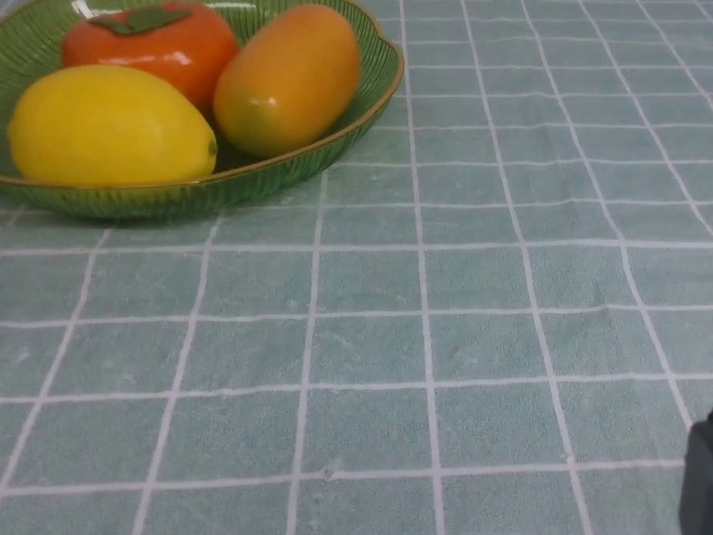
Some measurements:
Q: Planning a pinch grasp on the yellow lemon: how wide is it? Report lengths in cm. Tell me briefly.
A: Maybe 5.7 centimeters.
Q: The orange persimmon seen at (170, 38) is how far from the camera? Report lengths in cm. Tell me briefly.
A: Approximately 37.5 centimeters.
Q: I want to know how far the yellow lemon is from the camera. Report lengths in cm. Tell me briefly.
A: Approximately 31.8 centimeters.
